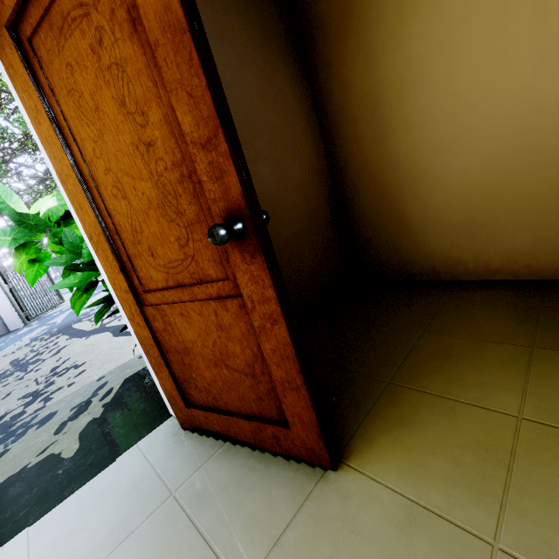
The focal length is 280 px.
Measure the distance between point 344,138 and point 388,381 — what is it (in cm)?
206

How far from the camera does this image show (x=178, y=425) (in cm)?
164

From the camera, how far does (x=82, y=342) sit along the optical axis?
5.33 metres

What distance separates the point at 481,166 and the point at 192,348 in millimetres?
2191

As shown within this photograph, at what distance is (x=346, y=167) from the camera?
2.58 m

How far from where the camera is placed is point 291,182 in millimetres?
2344

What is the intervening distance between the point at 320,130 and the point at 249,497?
2.75 metres

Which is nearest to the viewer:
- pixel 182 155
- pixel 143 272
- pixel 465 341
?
pixel 182 155

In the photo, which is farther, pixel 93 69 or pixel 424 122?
pixel 424 122

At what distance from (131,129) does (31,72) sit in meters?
0.54

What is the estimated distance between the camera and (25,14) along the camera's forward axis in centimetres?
99

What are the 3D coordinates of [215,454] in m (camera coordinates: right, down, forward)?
(-0.31, 0.85, 1.35)

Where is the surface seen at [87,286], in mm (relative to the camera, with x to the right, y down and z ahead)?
(-1530, 59, 2230)

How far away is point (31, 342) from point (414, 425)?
864 centimetres

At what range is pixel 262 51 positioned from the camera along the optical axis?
2145 millimetres

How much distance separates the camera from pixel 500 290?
1.97 metres

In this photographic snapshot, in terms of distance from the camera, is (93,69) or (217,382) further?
(217,382)

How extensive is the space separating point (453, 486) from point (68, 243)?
271cm

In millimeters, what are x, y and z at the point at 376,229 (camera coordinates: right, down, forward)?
(912, -470, 2617)

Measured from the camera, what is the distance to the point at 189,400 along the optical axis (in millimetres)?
1469

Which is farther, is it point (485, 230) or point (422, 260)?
point (422, 260)

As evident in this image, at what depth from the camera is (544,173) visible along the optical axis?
5.67 ft

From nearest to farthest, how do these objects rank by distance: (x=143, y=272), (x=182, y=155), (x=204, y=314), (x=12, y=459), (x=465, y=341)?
(x=182, y=155)
(x=204, y=314)
(x=143, y=272)
(x=465, y=341)
(x=12, y=459)
